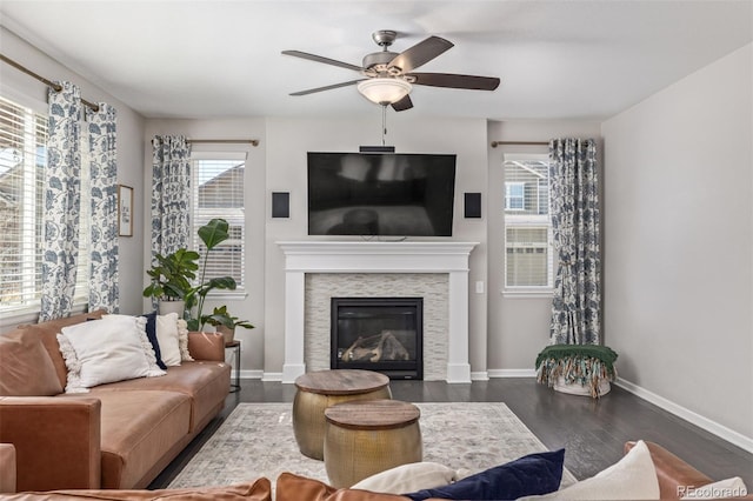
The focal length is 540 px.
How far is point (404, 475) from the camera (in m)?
1.340
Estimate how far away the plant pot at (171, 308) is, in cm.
493.0
